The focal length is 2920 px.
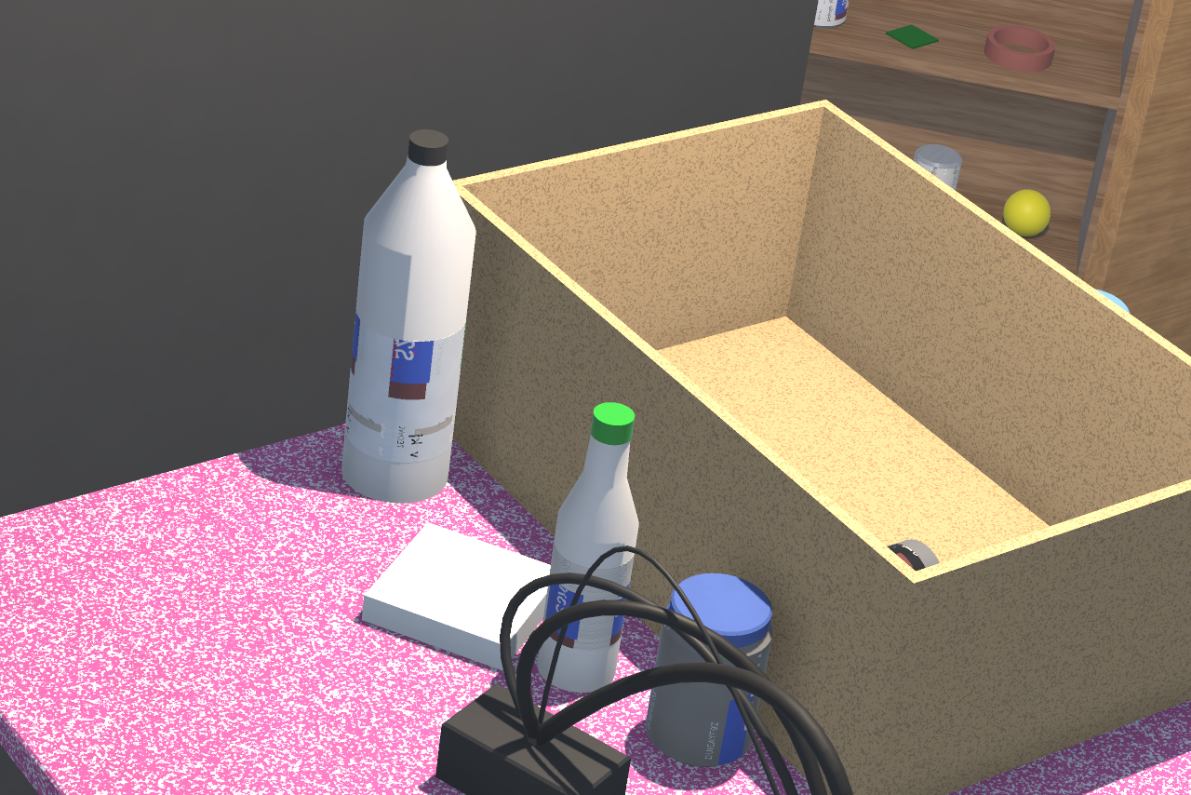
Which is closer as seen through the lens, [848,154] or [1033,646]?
[1033,646]

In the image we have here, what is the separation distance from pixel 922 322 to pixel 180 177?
0.673 meters

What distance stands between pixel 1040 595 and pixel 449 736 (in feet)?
1.415

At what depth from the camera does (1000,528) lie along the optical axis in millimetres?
2442

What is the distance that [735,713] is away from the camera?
2.110 m

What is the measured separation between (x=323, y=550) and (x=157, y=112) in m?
0.482

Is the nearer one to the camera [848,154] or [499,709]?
[499,709]

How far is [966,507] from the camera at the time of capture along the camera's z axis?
8.076ft

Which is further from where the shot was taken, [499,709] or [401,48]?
[401,48]

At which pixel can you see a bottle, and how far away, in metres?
[408,330], 2.284 metres

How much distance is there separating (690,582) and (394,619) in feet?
0.814

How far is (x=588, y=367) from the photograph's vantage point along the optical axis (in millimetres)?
2260

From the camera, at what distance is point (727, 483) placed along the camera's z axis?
2.140 m

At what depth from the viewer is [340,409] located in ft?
9.449

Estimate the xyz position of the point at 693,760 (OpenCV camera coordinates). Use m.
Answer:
(0.071, 0.264, 2.127)

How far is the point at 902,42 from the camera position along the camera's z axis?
398.6 cm

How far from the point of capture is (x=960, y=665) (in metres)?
2.067

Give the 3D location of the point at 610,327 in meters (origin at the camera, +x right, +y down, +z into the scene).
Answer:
(0.012, -0.053, 2.221)
